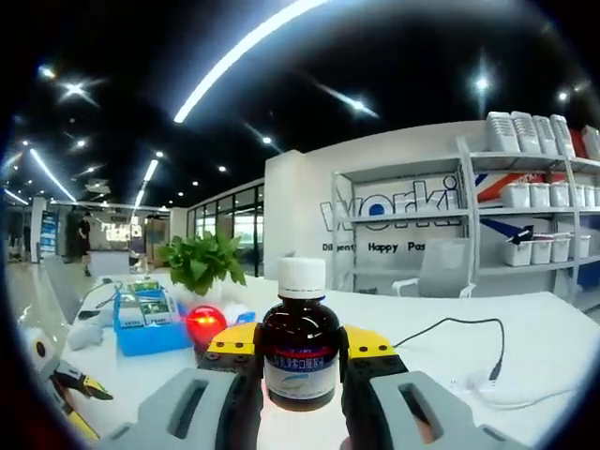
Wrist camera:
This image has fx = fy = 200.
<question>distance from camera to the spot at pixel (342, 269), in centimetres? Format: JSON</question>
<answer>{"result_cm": 257.5}</answer>
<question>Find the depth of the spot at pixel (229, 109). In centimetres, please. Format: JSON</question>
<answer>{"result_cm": 220.0}</answer>
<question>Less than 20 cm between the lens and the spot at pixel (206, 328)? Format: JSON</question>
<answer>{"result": false}</answer>
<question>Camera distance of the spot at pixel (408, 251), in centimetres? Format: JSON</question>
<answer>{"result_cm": 221.8}</answer>
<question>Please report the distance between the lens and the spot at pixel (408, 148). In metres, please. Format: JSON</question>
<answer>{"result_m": 2.211}</answer>
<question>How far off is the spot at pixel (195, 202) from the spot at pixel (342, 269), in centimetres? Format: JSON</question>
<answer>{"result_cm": 574.4}</answer>
